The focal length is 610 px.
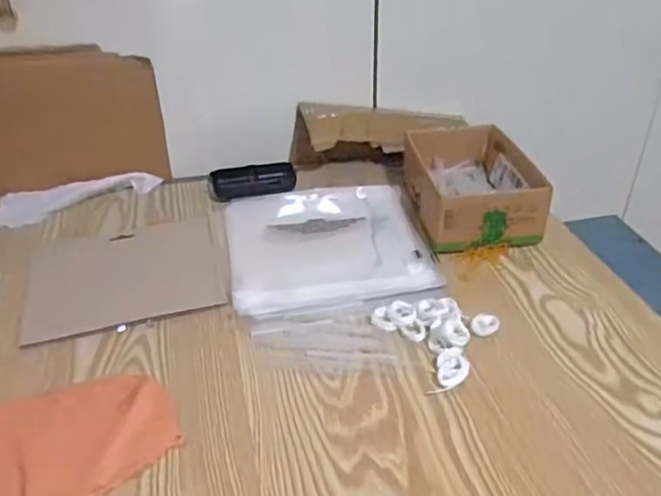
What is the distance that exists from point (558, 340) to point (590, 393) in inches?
2.55

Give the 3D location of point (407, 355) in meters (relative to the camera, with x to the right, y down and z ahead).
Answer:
(0.069, 0.096, 0.542)

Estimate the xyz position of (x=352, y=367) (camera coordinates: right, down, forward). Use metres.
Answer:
(0.020, 0.105, 0.535)

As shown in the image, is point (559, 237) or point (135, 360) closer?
point (135, 360)

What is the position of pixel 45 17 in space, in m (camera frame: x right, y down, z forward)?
(-0.334, -0.270, 0.710)

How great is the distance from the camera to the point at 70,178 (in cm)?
80.9

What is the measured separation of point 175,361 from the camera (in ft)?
1.791

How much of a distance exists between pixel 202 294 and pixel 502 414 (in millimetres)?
319

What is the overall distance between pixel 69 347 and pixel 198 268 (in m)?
0.157

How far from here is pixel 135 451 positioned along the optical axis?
1.530 ft

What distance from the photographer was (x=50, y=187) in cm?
81.2

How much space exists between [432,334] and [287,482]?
0.191 m

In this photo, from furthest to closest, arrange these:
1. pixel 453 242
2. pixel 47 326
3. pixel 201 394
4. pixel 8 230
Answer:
pixel 8 230 > pixel 453 242 > pixel 47 326 > pixel 201 394

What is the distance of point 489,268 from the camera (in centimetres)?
65.0

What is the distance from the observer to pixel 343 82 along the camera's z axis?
83.7 centimetres

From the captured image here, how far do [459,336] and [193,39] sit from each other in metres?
0.487

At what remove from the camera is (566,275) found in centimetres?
64.1

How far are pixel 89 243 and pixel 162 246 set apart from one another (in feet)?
0.295

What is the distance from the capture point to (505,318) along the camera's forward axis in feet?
1.935

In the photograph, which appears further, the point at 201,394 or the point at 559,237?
the point at 559,237

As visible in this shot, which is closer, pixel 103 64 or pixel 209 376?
pixel 209 376

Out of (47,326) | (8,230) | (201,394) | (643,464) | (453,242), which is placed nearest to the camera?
(643,464)

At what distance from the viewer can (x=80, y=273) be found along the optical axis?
66.7 centimetres
